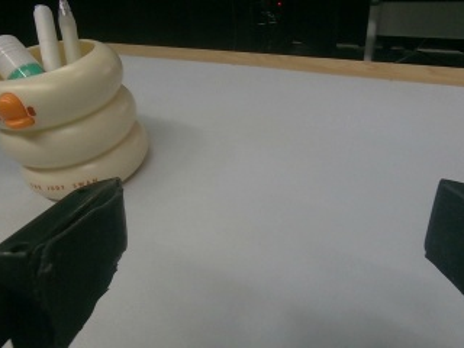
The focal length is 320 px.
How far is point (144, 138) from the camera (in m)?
0.269
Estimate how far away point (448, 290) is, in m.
0.161
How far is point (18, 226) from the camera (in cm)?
23.5
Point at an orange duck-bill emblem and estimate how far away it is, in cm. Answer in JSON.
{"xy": [13, 109], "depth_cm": 18.7}
